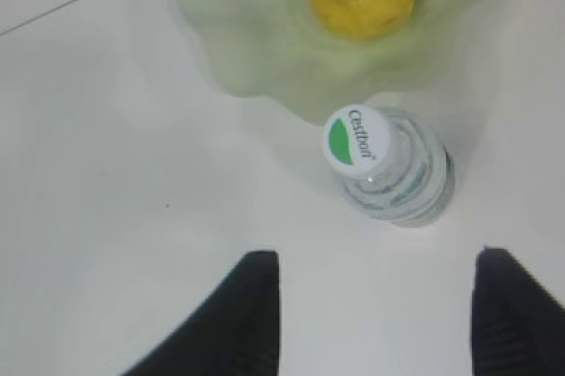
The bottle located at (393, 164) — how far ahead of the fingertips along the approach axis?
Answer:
Around 16.5 centimetres forward.
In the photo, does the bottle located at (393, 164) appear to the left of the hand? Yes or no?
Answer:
No
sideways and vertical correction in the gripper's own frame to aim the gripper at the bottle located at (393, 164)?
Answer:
Go 1.0 centimetres right and 5.0 centimetres down.
